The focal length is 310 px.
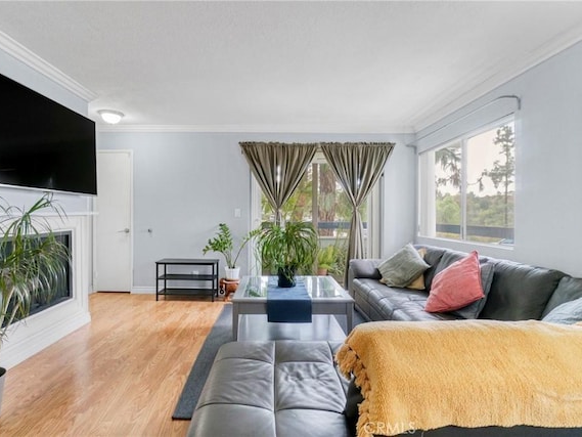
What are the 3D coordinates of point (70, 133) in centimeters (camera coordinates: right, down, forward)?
(-203, -78, 280)

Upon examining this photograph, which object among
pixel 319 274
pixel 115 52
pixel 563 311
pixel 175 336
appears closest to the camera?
pixel 563 311

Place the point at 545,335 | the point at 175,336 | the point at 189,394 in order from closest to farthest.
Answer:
the point at 545,335
the point at 189,394
the point at 175,336

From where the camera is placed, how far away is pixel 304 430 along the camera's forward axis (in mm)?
1039

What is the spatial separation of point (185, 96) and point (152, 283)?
2640 millimetres

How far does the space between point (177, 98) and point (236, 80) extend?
0.86m

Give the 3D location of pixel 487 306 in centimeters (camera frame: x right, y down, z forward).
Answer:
(141, 63, 231)

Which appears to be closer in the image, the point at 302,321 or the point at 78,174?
the point at 302,321

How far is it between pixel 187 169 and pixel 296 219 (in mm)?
1705

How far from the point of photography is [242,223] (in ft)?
14.6

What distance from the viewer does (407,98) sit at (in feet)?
11.4

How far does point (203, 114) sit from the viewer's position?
3911 mm

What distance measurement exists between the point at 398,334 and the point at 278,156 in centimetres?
368

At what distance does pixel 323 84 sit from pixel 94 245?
12.6ft

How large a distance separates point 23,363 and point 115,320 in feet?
3.19

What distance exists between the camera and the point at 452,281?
241 centimetres

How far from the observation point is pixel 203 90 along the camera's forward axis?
125 inches

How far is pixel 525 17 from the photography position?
2031 mm

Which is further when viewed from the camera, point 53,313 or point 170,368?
point 53,313

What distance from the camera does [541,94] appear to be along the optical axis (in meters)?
2.40

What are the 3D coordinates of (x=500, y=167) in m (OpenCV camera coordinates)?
(1.89, -0.46, 2.92)

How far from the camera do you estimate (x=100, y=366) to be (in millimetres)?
2313

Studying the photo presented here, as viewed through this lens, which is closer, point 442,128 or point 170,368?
point 170,368
